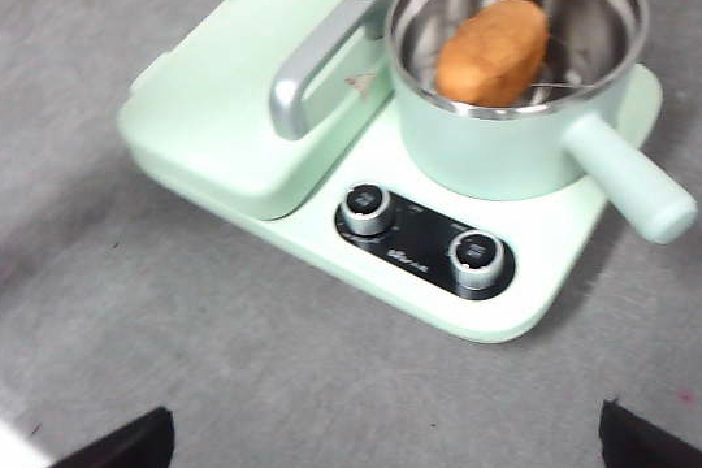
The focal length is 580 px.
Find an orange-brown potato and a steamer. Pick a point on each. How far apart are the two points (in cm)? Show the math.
Orange-brown potato: pixel (492, 51), depth ≈ 35.4 cm
Steamer: pixel (512, 144), depth ≈ 35.0 cm
Gap across the image ≈ 5.8 cm
Depth gap = 35.4 − 35.0 = 0.4 cm
Total distance = √(gap across the image² + depth gap²) = √(5.8² + 0.4²) = 5.8 cm
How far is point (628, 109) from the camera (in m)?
0.424
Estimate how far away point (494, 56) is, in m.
0.353
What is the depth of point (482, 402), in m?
0.392
